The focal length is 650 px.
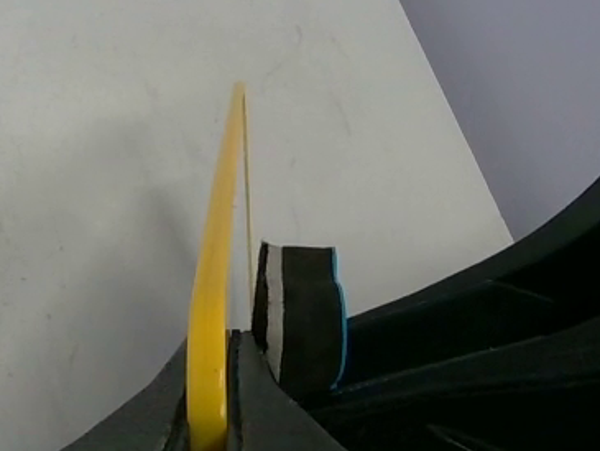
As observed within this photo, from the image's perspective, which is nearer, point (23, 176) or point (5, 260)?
point (5, 260)

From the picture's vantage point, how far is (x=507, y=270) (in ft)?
0.568

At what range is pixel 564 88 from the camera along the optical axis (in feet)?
2.556

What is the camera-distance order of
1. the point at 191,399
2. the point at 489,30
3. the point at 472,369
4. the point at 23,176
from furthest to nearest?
the point at 489,30
the point at 23,176
the point at 472,369
the point at 191,399

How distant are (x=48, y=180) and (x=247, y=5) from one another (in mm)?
283

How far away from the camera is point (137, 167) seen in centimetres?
42.9

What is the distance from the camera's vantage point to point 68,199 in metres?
0.382

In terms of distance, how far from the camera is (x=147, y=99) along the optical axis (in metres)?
0.459

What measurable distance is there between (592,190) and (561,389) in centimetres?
6.6

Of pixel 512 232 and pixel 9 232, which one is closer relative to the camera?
pixel 9 232

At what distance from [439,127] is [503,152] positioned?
122 mm

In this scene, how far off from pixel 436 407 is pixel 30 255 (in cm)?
27.9

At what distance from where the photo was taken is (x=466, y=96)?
0.846 metres

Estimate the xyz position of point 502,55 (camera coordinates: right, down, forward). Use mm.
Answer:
(241, -202, 810)

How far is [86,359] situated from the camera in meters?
0.353

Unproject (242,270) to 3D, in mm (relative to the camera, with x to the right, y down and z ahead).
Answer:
(-42, 33, 461)

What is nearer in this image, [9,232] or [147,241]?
[9,232]

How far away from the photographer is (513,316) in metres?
0.174

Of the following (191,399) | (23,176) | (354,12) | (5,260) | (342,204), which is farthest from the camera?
(354,12)

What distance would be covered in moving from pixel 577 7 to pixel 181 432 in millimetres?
785

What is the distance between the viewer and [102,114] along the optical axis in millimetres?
425

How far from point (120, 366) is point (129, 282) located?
0.053 meters

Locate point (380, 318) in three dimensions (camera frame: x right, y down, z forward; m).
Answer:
(0.021, 0.025, 0.176)
